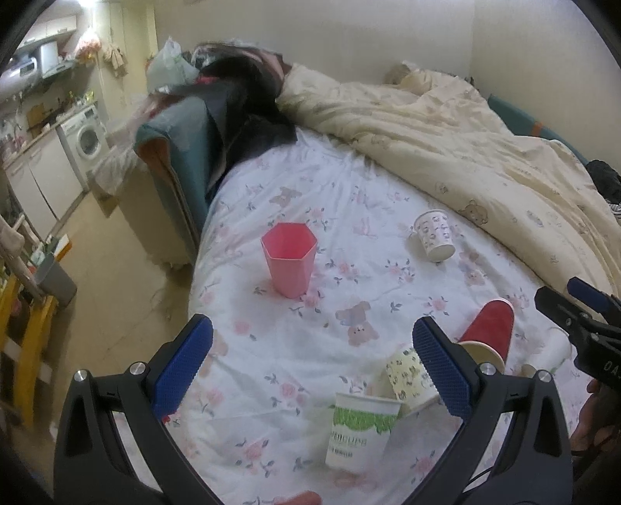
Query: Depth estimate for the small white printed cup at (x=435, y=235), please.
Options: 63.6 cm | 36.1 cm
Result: 36.1 cm
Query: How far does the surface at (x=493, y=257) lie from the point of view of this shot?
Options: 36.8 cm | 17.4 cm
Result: 36.8 cm
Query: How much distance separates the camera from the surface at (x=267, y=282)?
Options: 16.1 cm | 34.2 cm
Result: 34.2 cm
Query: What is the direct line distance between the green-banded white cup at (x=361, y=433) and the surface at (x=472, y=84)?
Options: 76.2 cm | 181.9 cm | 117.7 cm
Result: 181.9 cm
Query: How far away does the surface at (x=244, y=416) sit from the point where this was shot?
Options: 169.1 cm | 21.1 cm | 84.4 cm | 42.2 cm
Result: 21.1 cm
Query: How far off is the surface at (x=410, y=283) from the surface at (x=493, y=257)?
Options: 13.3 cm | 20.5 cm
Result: 20.5 cm
